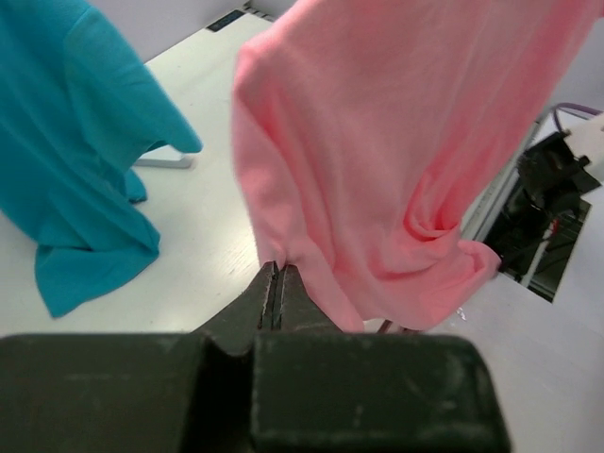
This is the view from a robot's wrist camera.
Prompt: What's the depth to pixel (279, 139)? A rough figure will do.
Response: ~129 millimeters

Prompt: From the camera's point of view, is pixel (479, 328) or pixel (243, 159) farther away?
Response: pixel (479, 328)

Prompt: What is the direct line distance between pixel (186, 146) and pixel (243, 159)? A rough figure will do.
Response: ~267 millimeters

Prompt: Distance between pixel (110, 123) and pixel (279, 139) please
A rough figure will do.
Response: ~299 millimeters

Prompt: Pixel (542, 363) closer than 200 millimeters to the lens? Return a boolean.
Response: false

Prompt: What distance is pixel (479, 289) from the camera at? A rough figure will do.
Response: ~512 millimeters

Prompt: Give me the depth of pixel (186, 146). A rough figure will do.
Response: ~367 millimeters

Prompt: Tell me the distance from the viewpoint to pixel (110, 123). A rough figure will do.
Response: ~360 millimeters

